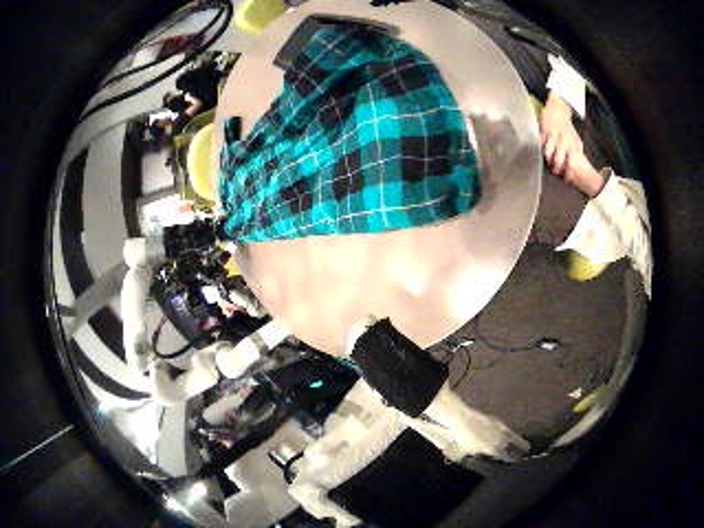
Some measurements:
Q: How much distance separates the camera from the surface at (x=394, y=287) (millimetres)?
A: 205 millimetres.
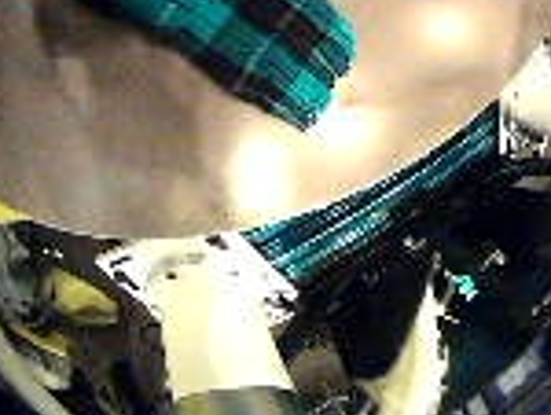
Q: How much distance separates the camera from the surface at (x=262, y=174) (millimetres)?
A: 169 millimetres.
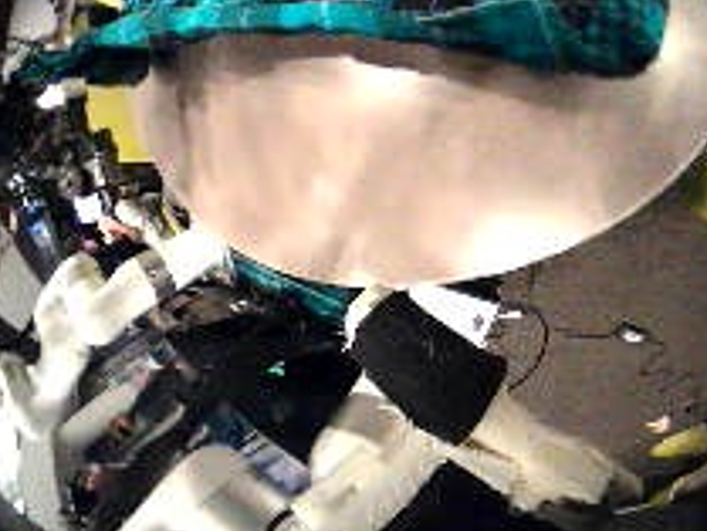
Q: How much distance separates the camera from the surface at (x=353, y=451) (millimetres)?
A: 183 millimetres.
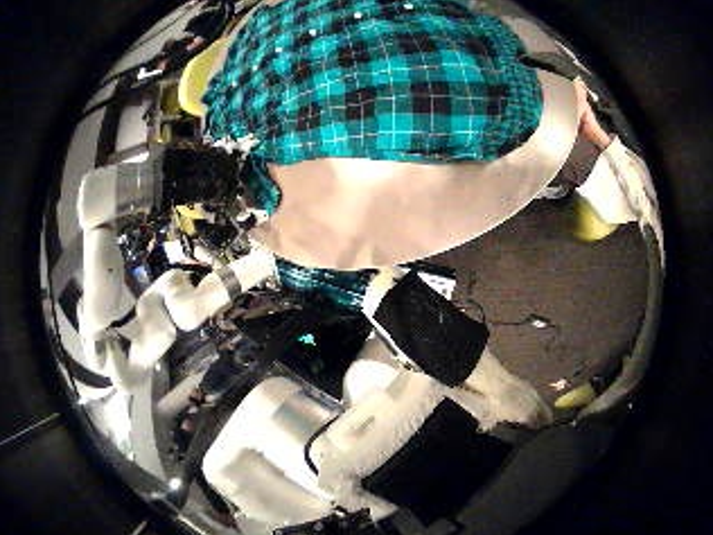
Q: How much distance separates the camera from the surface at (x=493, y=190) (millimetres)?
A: 144 millimetres.
